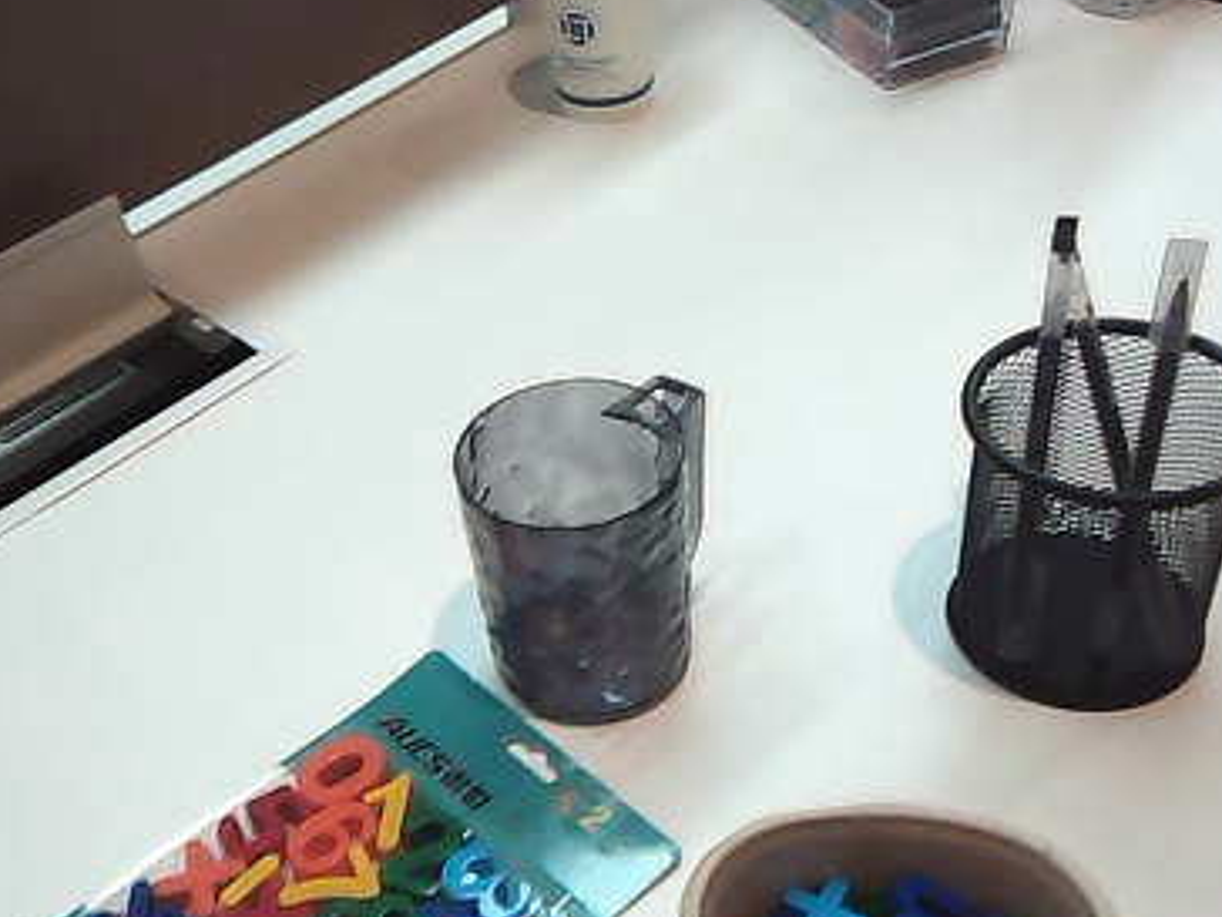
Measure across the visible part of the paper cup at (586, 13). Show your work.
True size ≈ 6.1 cm
Edges: (538, 13), (656, 13)
Apparent size = 656 - 538 = 118 px
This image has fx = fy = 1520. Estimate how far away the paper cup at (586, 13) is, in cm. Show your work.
Distance = focal length * true size / apparent size = 1520 * 6.1 / 118 = 78.6 cm
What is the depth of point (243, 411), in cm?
69.9
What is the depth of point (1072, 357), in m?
0.50
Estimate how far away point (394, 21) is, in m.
0.86
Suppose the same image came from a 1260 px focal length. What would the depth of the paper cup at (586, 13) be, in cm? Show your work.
Distance = focal length * true size / apparent size = 1260 * 6.1 / 118 = 65.1 cm
